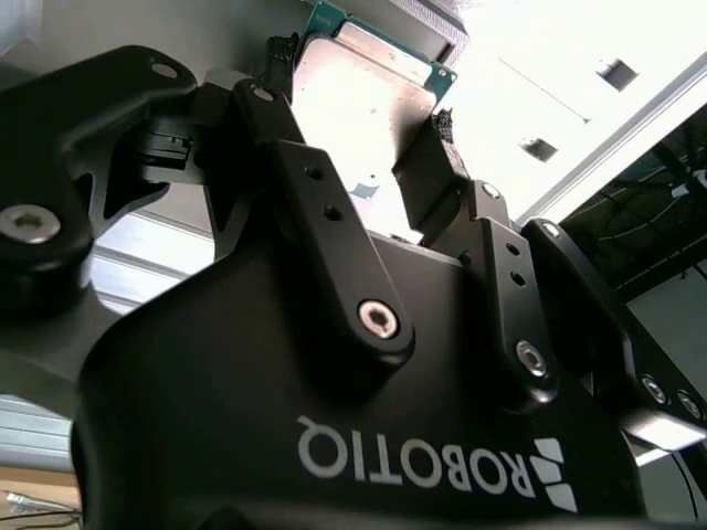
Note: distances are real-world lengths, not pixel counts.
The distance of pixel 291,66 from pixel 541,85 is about 10 centimeters.
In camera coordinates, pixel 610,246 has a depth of 137 centimeters.
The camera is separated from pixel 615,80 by 16 centimeters.
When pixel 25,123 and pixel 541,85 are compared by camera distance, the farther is pixel 541,85.
